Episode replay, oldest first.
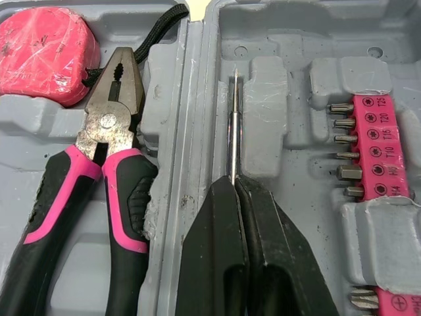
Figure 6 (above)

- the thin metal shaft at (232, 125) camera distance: 4.5 in
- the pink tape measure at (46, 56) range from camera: 5.1 in
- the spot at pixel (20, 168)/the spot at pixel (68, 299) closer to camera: The spot at pixel (68, 299)
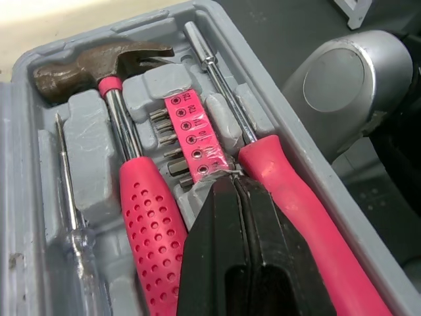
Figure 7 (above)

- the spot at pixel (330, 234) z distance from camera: 3.2 in
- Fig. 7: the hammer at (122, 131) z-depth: 4.6 in
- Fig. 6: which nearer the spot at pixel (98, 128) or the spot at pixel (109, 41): The spot at pixel (98, 128)
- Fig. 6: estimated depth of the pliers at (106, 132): 4.6 in
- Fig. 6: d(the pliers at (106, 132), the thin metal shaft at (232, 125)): 2.2 in
